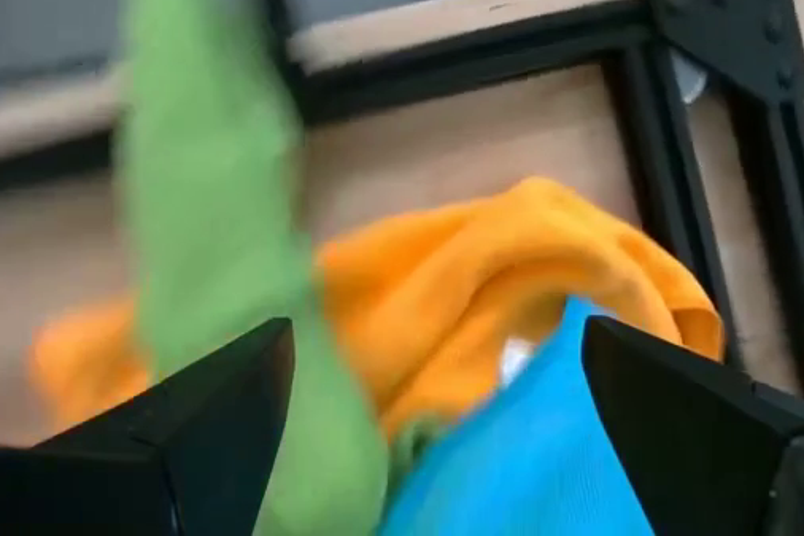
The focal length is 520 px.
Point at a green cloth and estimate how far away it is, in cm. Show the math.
Pixel: (223, 260)
Endpoints: (136, 280), (302, 235)
Size in the image = √((302 − 136)² + (280 − 235)²) = 172 px
Physical size ≈ 5.9 cm
Depth = focal length × physical size / size in the image = 520 × 5.9 / 172 = 17.8 cm
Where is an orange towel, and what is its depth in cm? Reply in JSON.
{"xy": [448, 280], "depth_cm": 21.4}
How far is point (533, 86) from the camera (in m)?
0.237
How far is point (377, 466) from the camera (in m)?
0.193
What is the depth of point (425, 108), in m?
0.234
